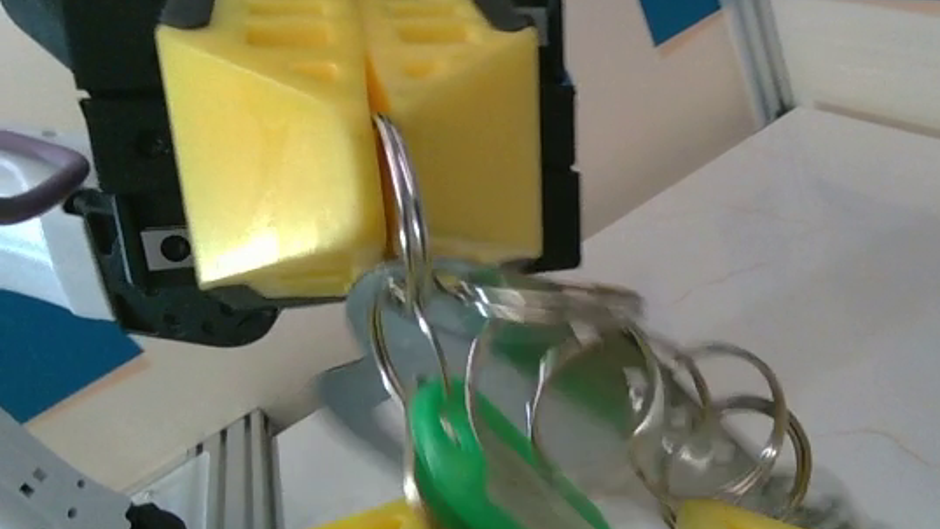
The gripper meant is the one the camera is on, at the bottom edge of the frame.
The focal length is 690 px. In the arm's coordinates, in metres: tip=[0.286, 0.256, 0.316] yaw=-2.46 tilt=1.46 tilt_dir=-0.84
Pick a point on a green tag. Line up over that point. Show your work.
Green tag: pixel (502, 496)
Spot straight below the gripper: (565, 528)
Gap right in the image ~ -0.001 m
Gap up in the image ~ -0.007 m (as if seen from straight overhead; perspective puts the point's pixel above the landing spot)
Image right, in the arm's axes = (cos(yaw), sin(yaw)) = (cos(-2.46), sin(-2.46)) = (-0.777, -0.630)
Image up, in the arm's axes = (-sin(yaw), cos(yaw)) = (0.630, -0.777)
Move = gap right * image right + gap up * image up = -0.001 * (-0.777, -0.630) + (-0.007) * (0.630, -0.777) = (-0.004, 0.006) m
Target = tip + move = (0.286, 0.256) + (-0.004, 0.006) = (0.282, 0.262) m
Distance to move = sqrt((-0.004)**2 + 0.006**2) = 0.007 m
Lined up before moving (within 0.02 m)? 0.007 < 0.02, so yes
